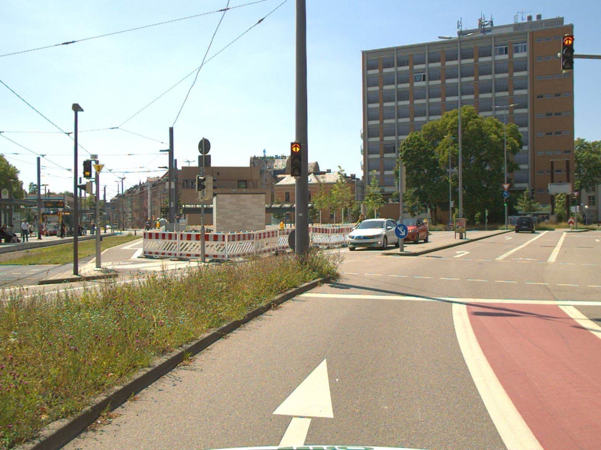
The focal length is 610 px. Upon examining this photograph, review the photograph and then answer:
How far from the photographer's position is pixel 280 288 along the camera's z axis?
11755 millimetres

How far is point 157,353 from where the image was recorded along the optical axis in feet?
19.9

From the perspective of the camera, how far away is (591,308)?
1078cm

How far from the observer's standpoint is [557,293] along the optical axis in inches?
505

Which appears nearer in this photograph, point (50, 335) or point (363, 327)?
point (50, 335)

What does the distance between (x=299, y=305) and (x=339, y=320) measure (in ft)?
5.16

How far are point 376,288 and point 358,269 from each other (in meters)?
5.07

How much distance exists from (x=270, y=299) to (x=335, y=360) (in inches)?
157

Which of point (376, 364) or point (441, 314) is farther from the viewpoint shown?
point (441, 314)

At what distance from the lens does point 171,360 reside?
6.18 meters

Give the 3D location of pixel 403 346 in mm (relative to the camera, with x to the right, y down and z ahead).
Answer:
(1256, 1410, 7387)

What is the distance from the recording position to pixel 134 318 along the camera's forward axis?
6280 millimetres

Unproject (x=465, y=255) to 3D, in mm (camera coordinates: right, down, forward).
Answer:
(6642, 1160, 24579)

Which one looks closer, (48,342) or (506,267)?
(48,342)

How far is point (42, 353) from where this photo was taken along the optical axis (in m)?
5.75

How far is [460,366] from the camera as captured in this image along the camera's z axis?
253 inches

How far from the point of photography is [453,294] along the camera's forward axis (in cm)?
1251

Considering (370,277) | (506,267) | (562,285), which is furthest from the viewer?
(506,267)

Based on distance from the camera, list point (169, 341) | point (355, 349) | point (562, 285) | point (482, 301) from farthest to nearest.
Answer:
point (562, 285)
point (482, 301)
point (355, 349)
point (169, 341)

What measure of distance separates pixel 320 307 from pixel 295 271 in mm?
1756

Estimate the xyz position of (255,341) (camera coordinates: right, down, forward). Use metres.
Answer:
(-0.56, 1.40, 7.66)

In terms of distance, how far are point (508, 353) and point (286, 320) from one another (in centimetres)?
335

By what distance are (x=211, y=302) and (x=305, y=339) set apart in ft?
5.04
